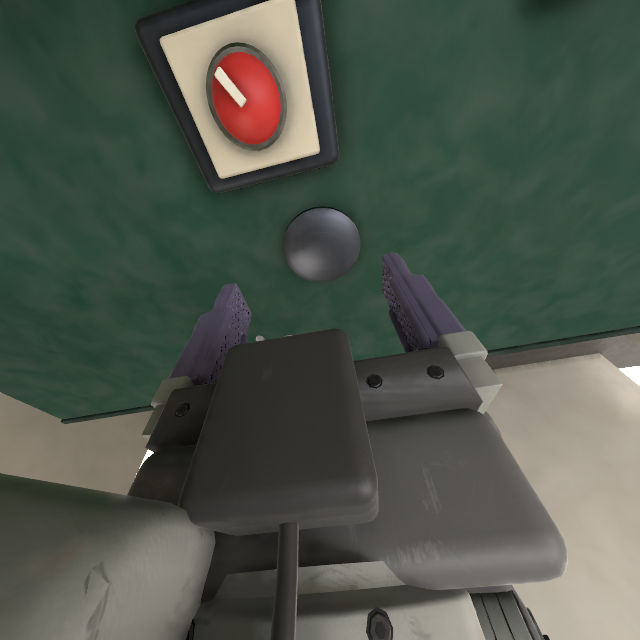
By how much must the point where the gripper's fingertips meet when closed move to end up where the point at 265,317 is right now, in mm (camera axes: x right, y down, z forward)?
(-80, 19, 205)

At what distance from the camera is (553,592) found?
1.07 meters

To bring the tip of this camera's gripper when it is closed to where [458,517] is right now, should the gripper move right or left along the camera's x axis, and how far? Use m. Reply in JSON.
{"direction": "right", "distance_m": 0.032}

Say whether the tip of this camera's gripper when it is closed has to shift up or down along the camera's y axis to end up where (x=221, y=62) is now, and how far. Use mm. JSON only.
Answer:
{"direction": "up", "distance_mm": 150}

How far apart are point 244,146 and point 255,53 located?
2.09 inches

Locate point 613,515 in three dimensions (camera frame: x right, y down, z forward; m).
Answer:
(1.545, 1.029, 1.206)

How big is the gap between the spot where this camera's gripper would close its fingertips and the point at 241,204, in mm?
161

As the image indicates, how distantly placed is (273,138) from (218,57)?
53 millimetres

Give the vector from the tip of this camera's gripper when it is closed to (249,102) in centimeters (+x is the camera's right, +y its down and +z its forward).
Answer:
(-4.3, -12.8, 0.2)

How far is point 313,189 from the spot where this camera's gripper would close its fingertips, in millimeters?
145

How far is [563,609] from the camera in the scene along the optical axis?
1038 mm

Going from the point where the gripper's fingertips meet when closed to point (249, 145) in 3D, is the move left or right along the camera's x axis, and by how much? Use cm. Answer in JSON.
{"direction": "left", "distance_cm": 5.1}

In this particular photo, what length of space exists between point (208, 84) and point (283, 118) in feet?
0.18

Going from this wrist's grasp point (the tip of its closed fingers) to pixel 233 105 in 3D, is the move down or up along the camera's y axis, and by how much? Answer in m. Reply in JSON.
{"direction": "up", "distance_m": 0.127}

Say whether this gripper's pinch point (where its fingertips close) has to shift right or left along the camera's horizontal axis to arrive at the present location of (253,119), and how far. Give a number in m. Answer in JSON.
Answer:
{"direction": "left", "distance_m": 0.042}

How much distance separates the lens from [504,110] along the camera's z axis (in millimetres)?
208

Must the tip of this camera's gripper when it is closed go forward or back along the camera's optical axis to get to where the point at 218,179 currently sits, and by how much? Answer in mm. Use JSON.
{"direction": "forward", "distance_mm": 58}

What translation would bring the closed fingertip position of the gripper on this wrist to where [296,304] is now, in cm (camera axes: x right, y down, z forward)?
(-3.0, -0.1, 19.1)

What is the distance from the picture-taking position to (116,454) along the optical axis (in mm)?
1485

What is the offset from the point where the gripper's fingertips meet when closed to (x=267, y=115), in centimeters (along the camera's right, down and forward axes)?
(-3.3, -12.7, 1.1)
